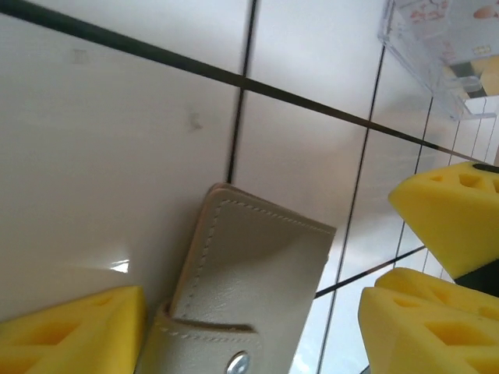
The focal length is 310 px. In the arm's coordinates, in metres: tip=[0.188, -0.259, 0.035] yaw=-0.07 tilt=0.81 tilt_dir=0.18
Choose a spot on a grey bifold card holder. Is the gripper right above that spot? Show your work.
Grey bifold card holder: at (235, 315)
Spot straight below the gripper: (241, 294)
Error right in the picture ≈ -0.003 m
Error up in the picture ≈ -0.007 m
Picture right, in the arm's axes = (cos(yaw), sin(yaw)) = (cos(-0.07), sin(-0.07)) = (0.998, -0.070)
Picture up, in the arm's axes = (-sin(yaw), cos(yaw)) = (0.070, 0.998)
Move = error right * picture right + error up * picture up = -0.003 * (0.998, -0.070) + (-0.007) * (0.070, 0.998) = (-0.003, -0.007) m
Target = tip + move = (0.188, -0.259) + (-0.003, -0.007) = (0.185, -0.266) m
Distance to move = sqrt((-0.003)^2 + (-0.007)^2) = 0.008 m
Lined up (within 0.02 m)? 0.008 < 0.02, so yes
